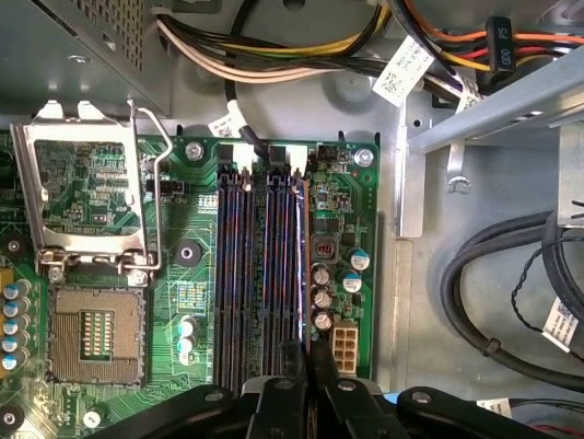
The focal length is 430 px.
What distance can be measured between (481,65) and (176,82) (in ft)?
0.41

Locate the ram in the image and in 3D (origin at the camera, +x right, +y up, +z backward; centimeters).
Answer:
[303, 270], at (0.5, -2.1, -17.6)

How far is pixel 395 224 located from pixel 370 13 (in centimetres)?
9.6

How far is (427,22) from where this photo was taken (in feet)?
0.56

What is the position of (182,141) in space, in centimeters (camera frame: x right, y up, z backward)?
(-4.7, 3.3, -18.3)

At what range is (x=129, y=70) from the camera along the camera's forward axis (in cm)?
13.8

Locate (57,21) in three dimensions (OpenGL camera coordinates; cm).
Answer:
(-5.2, 4.4, -9.3)

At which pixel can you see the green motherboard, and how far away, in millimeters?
(183, 315), 185 millimeters

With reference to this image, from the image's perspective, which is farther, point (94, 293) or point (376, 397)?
point (94, 293)

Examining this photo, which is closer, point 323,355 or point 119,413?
point 323,355

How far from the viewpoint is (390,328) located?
7.92 inches

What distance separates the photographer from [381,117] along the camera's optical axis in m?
0.20

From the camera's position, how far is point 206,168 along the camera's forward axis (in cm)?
18.3

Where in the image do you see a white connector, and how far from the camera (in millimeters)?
(341, 338), 176 millimeters

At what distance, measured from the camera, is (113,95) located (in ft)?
0.50

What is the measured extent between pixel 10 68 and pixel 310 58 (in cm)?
11.1

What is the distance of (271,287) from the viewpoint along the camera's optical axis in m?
0.18

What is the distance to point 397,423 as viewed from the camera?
94 millimetres

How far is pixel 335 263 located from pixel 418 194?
4.9cm

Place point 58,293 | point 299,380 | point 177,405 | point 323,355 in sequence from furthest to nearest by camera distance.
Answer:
point 58,293 > point 323,355 > point 299,380 > point 177,405
